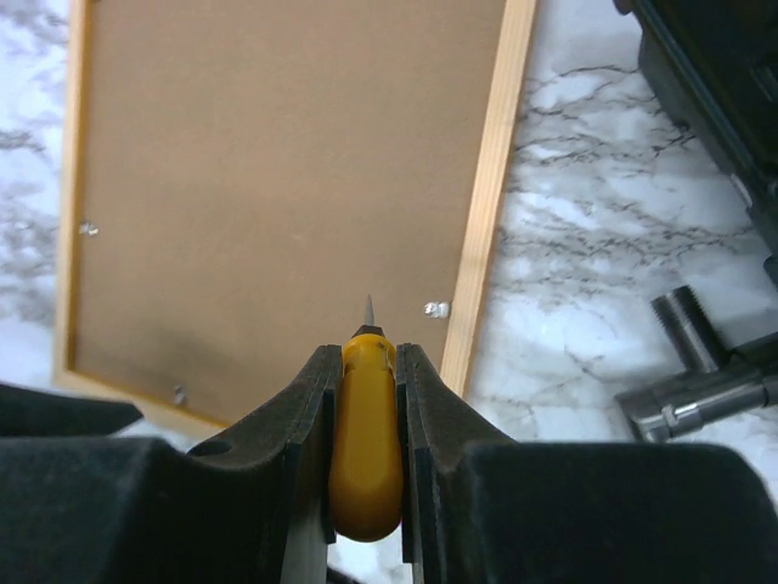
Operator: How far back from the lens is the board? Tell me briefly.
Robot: The depth of the board is 316 millimeters.
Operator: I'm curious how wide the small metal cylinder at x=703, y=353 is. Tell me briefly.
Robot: The small metal cylinder at x=703, y=353 is roughly 18 millimeters across.
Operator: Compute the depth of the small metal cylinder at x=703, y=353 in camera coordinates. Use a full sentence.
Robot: The distance from the camera to the small metal cylinder at x=703, y=353 is 219 millimeters.
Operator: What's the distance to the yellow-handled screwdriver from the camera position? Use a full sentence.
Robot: Measured from the camera, the yellow-handled screwdriver is 93 millimeters away.
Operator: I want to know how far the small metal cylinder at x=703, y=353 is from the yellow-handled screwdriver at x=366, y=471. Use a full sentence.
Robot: The small metal cylinder at x=703, y=353 and the yellow-handled screwdriver at x=366, y=471 sit about 195 millimeters from each other.
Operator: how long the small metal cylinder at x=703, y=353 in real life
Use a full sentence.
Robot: The overall length of the small metal cylinder at x=703, y=353 works out to 40 millimeters.
